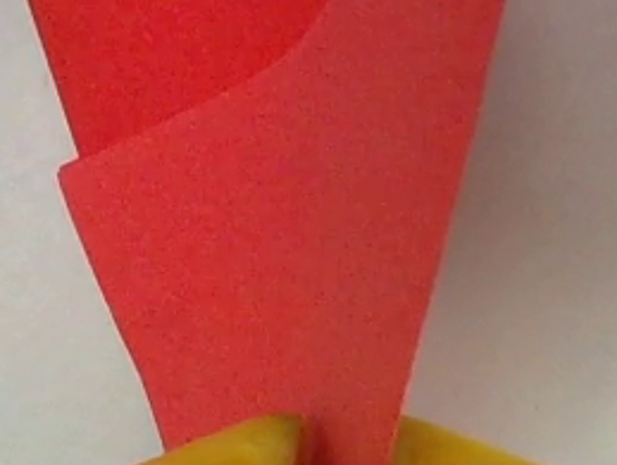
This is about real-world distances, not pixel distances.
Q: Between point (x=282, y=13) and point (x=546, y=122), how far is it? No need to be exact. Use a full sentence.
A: The vector from point (x=546, y=122) to point (x=282, y=13) has a length of 35 mm.
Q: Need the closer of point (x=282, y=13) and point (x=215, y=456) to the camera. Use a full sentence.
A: Between point (x=282, y=13) and point (x=215, y=456), the one that comes first in depth is point (x=215, y=456).
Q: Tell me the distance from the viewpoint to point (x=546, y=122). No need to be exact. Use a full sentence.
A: Point (x=546, y=122) lies at roughly 112 mm from the camera.
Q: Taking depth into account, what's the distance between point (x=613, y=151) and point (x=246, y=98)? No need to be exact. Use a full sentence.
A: From point (x=613, y=151) to point (x=246, y=98) it is 45 mm.
